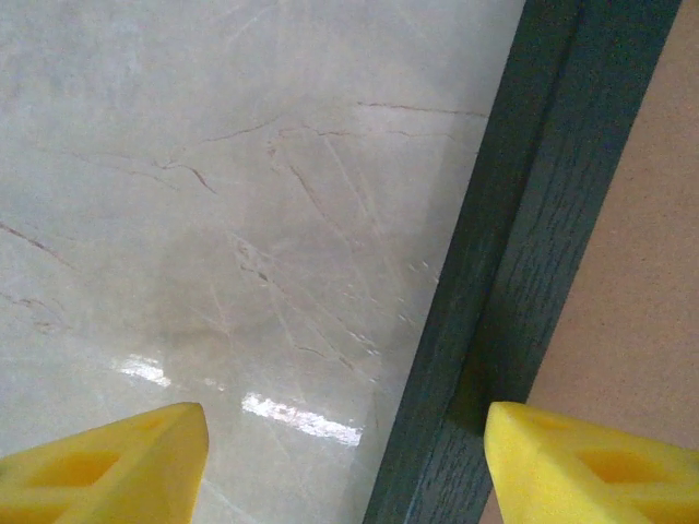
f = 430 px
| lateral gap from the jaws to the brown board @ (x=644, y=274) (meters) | 0.084 right |
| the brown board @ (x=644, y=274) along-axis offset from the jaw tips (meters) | 0.037 |
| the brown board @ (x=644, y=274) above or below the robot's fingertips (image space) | above |
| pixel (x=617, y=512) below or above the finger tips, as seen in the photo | below |
